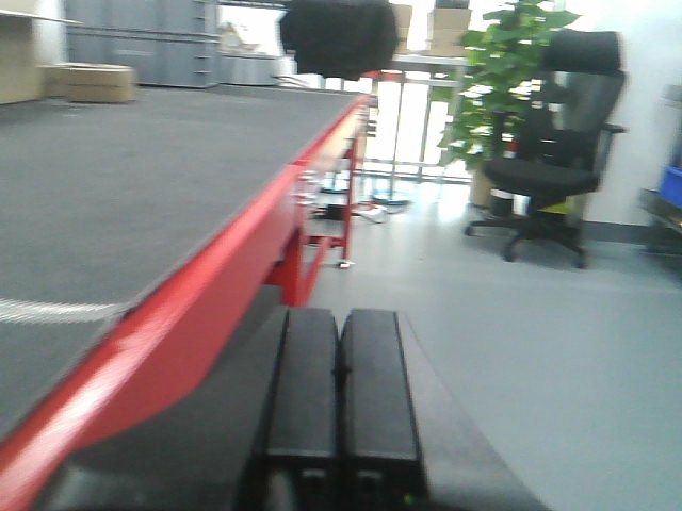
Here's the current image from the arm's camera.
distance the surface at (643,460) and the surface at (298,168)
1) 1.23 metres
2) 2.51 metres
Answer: 1) 1.23 metres
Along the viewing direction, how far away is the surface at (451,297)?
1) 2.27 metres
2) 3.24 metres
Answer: 1) 2.27 metres
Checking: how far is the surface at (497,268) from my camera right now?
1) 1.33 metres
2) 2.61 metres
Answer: 2) 2.61 metres
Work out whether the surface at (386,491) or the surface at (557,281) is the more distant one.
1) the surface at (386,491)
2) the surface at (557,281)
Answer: 2) the surface at (557,281)
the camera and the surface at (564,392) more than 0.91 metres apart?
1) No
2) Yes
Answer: 2) Yes
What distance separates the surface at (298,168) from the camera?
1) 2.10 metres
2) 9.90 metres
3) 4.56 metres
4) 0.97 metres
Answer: 4) 0.97 metres
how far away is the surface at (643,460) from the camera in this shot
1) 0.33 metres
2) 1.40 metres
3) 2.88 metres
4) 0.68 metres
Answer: 2) 1.40 metres
